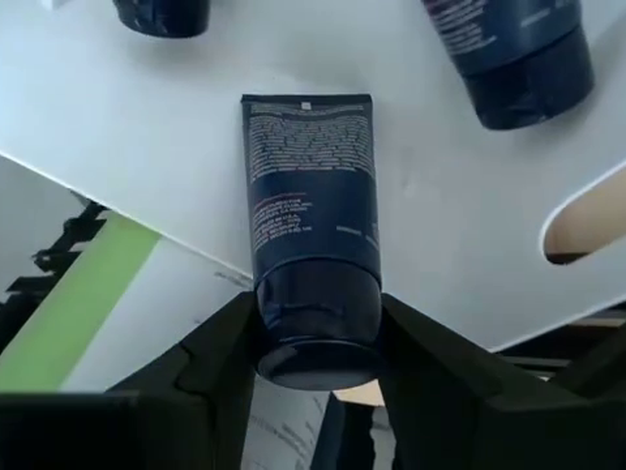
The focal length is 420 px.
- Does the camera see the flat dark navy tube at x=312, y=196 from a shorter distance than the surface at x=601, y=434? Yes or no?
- no
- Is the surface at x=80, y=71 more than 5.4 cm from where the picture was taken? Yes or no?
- yes
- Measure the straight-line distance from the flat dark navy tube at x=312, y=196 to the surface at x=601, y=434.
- approx. 7 cm
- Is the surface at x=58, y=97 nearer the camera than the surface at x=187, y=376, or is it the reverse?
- the surface at x=187, y=376
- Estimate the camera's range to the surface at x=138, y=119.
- approx. 11 cm
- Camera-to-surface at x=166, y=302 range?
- approx. 11 cm
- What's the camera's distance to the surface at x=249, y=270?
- approx. 12 cm
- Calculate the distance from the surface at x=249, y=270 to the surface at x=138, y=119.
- approx. 5 cm
